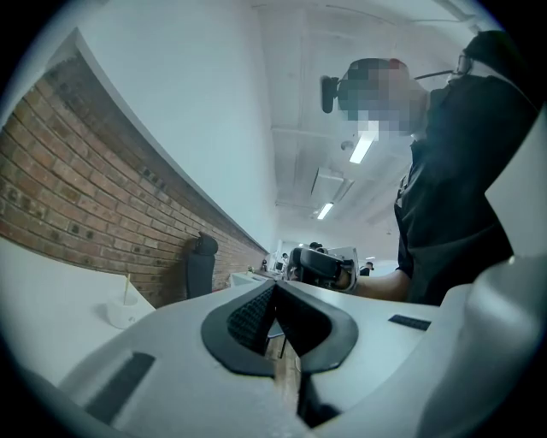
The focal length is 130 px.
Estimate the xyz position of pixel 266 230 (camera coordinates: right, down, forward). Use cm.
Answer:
(-19.3, 31.4, 334.2)

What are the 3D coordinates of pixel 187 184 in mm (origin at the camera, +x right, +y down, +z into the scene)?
(-650, -259, 858)

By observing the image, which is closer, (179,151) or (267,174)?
(179,151)

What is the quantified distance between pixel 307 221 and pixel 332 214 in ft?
3.38

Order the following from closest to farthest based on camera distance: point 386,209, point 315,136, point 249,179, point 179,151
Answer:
1. point 179,151
2. point 249,179
3. point 315,136
4. point 386,209

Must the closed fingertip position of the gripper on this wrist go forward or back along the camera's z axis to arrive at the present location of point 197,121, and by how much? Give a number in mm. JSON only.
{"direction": "forward", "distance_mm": 514}

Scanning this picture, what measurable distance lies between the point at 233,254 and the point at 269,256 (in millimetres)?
3062

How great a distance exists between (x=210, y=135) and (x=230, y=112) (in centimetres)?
34.6

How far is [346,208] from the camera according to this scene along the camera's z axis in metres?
3.79

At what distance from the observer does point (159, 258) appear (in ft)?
2.28

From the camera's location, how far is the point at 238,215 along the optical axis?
1545 millimetres

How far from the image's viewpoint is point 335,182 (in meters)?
2.43

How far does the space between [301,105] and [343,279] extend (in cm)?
228.1

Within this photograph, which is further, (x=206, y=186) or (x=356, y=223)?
(x=356, y=223)

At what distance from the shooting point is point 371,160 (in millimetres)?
2059

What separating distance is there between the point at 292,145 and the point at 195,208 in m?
2.13

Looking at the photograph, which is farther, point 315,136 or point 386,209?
point 386,209

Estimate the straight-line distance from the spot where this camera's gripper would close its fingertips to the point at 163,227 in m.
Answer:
0.96

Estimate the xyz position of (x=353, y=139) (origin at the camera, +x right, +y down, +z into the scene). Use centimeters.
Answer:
(136.9, -135.2, 181.5)

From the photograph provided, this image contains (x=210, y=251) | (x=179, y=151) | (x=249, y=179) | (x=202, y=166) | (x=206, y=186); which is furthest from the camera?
(x=249, y=179)

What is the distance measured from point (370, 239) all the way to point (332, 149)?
392.8cm

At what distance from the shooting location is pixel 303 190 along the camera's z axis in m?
3.52

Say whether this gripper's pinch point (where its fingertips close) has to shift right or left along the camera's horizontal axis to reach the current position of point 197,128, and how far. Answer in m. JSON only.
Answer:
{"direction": "left", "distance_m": 0.483}

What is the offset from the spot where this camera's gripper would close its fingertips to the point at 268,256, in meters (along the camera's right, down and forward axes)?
(-0.193, 1.391, 4.717)

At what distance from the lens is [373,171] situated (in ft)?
7.46

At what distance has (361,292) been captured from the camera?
0.747 ft

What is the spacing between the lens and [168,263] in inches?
30.61
